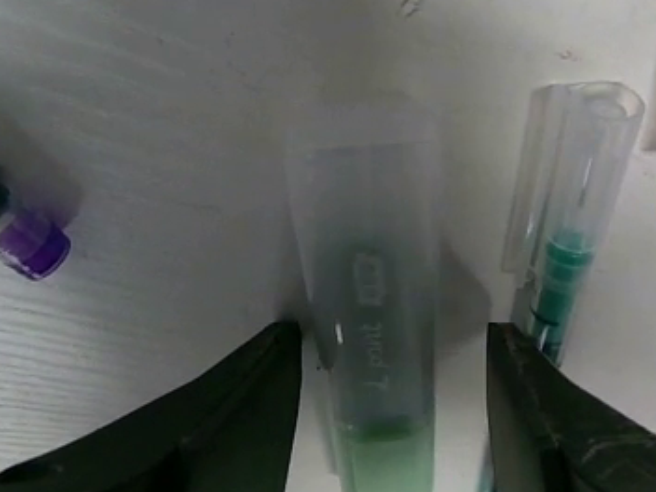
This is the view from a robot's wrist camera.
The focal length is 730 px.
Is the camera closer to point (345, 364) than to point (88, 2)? no
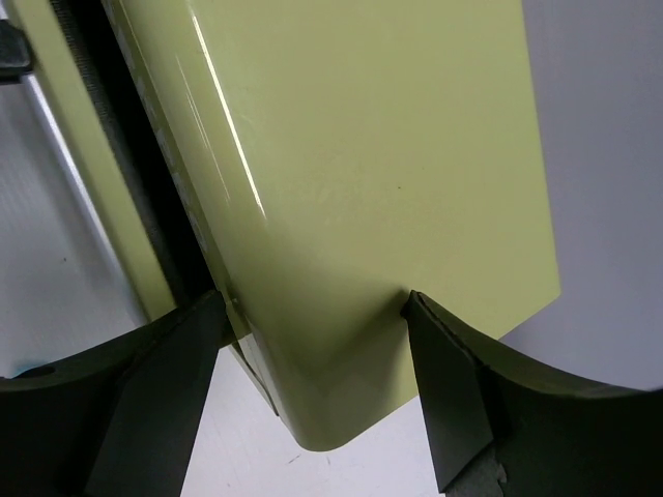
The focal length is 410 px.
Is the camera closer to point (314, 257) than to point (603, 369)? yes
